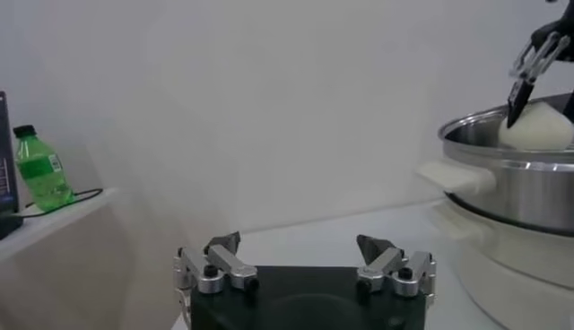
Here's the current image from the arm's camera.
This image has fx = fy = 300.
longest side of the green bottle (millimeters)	173
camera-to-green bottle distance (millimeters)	561
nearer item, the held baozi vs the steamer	steamer
